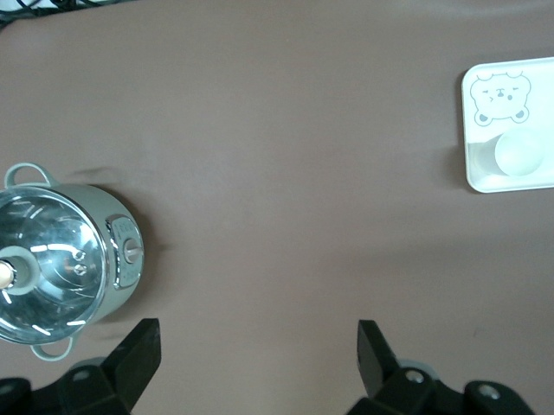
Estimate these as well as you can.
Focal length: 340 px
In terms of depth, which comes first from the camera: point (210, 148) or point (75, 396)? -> point (75, 396)
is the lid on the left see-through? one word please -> yes
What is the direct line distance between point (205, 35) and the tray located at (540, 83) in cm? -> approx. 59.3 cm
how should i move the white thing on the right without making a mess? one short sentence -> hold it by its edges and keep it level so whatever's on it doesn't slide off.
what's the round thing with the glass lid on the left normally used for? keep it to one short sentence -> it's normally used for cooking food.
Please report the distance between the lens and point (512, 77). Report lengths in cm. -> approx. 57.7 cm
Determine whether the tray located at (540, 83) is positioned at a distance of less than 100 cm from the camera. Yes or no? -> yes
